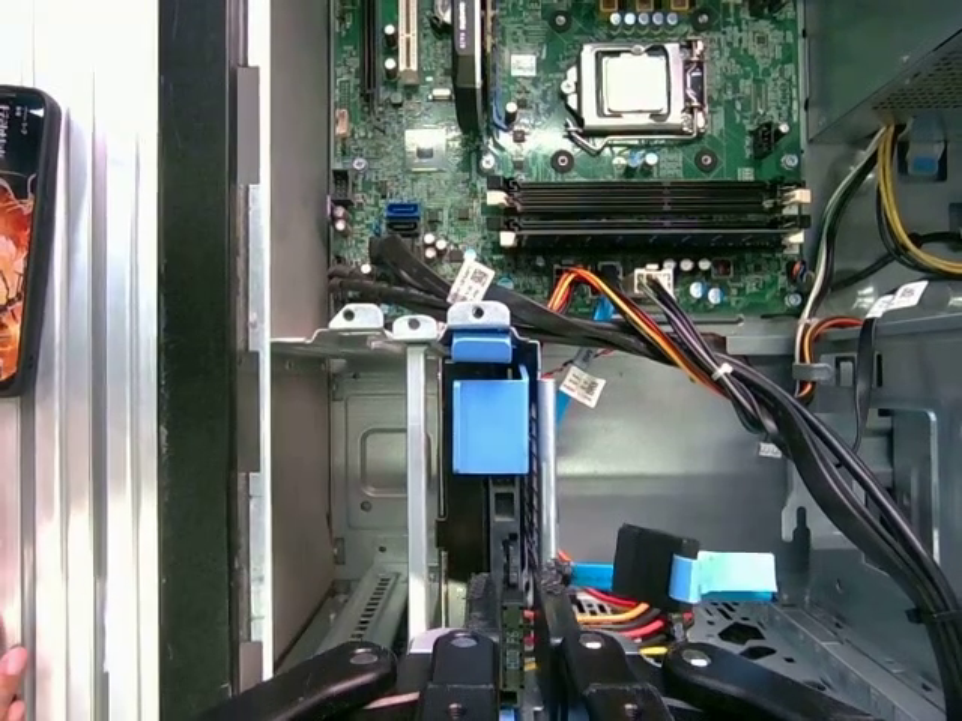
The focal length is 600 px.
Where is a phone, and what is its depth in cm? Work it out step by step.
Location: (32, 116)
Endpoints: (30, 89), (30, 386)
Apparent size = 386 - 89 = 297 px
Actual size: about 16.2 cm
Distance from the camera = focal length * actual size / apparent size = 600 * 16.2 / 297 = 32.7 cm
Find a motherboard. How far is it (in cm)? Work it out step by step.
Location: (532, 138)
Endpoints: (332, 158), (801, 158)
Apparent size = 801 - 332 = 469 px
Actual size: about 24.6 cm
Distance from the camera = focal length * actual size / apparent size = 600 * 24.6 / 469 = 31.5 cm
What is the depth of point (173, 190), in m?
0.151
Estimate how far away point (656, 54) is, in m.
0.309
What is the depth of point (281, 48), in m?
0.241
